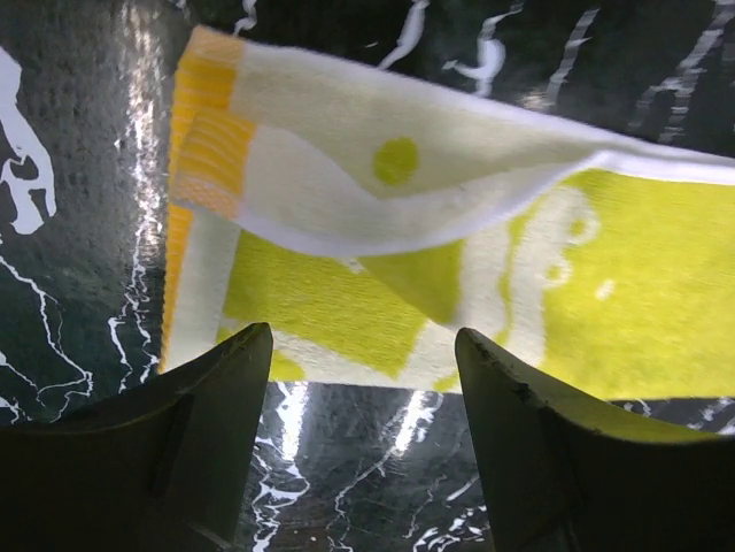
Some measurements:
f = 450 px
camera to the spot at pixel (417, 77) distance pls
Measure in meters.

0.129 m

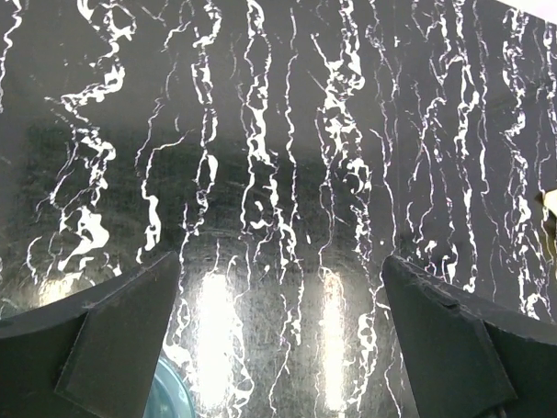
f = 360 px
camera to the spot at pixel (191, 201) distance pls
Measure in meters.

0.365 m

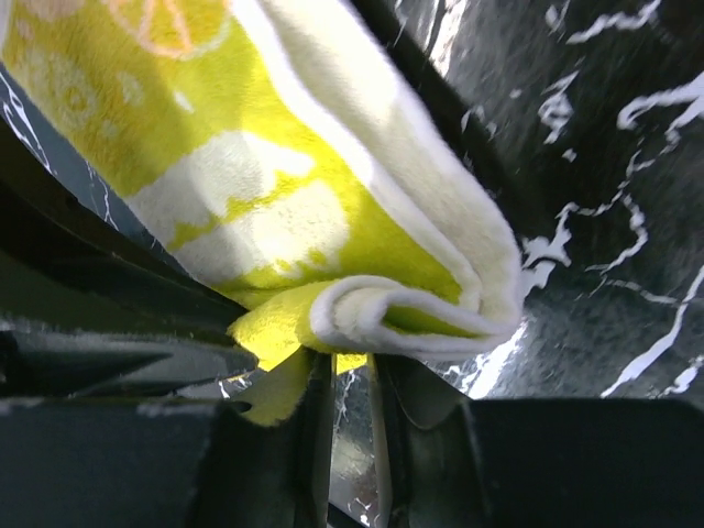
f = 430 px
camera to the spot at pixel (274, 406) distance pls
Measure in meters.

0.074 m

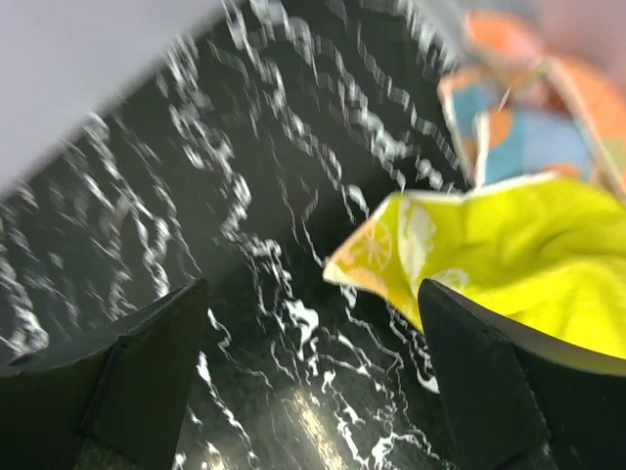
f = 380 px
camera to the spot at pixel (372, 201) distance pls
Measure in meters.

0.373 m

